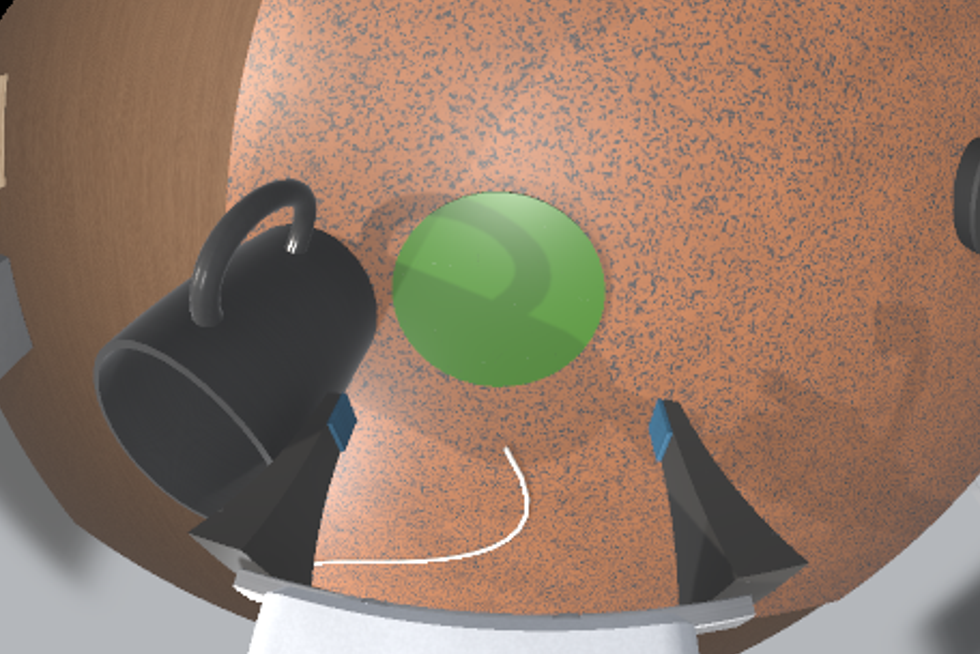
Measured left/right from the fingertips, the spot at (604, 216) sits forty-three millimetres right.
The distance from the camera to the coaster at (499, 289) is one hundred eighty-two millimetres.
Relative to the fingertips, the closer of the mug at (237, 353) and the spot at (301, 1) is the mug at (237, 353).
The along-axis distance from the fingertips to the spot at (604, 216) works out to eighty-six millimetres.
